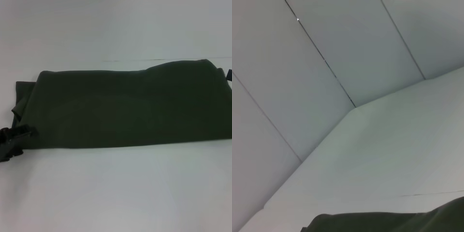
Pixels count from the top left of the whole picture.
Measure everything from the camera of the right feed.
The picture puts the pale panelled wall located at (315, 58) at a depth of 48.7 in.
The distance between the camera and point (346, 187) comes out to 27.8 in.
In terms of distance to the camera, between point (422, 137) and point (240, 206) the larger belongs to point (240, 206).
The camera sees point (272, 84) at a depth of 43.0 in.
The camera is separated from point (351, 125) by 44.2 in.
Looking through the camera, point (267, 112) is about 41.7 in away.
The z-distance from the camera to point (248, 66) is 40.9 in.
